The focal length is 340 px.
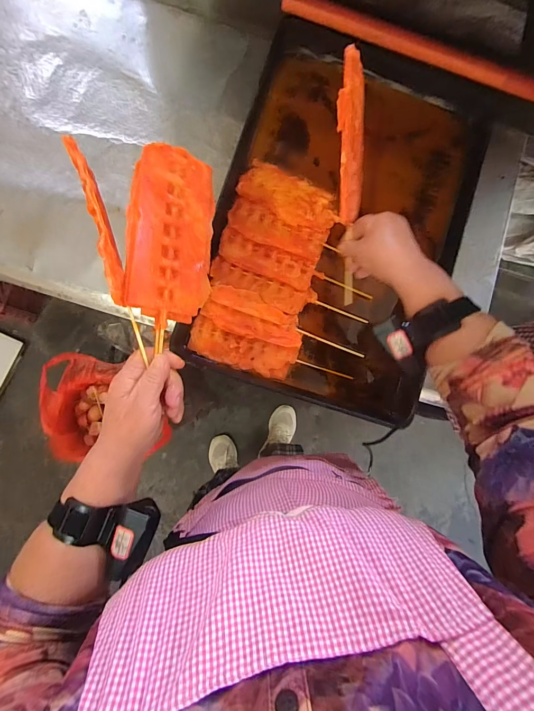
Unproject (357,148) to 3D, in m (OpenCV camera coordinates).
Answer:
(0.112, -0.257, 0.418)

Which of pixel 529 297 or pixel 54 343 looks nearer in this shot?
pixel 54 343

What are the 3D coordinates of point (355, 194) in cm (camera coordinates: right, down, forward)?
(11.3, -20.6, 43.0)

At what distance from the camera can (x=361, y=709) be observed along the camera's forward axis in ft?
0.544

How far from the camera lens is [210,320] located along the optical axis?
55.4cm

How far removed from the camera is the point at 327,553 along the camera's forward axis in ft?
0.820

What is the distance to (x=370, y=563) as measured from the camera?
24.1 cm

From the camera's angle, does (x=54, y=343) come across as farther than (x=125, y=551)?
Yes

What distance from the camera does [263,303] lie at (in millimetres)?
555

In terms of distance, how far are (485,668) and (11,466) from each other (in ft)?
5.013

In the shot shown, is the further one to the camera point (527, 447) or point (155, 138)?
point (155, 138)

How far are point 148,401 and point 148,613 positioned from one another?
169 mm

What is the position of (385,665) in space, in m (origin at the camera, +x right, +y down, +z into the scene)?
(0.064, 0.168, 0.181)

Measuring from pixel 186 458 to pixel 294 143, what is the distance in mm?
1071

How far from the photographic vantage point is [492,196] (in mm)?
626

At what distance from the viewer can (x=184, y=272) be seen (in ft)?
1.203

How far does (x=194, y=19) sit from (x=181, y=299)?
0.595 m

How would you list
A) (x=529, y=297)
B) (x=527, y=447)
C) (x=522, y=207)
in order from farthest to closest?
(x=529, y=297)
(x=522, y=207)
(x=527, y=447)

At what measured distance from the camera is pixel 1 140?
0.546 metres

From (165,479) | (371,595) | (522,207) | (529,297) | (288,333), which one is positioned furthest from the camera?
(529,297)

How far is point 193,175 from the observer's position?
365 millimetres

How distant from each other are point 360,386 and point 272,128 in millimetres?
484

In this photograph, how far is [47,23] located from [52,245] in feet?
1.269
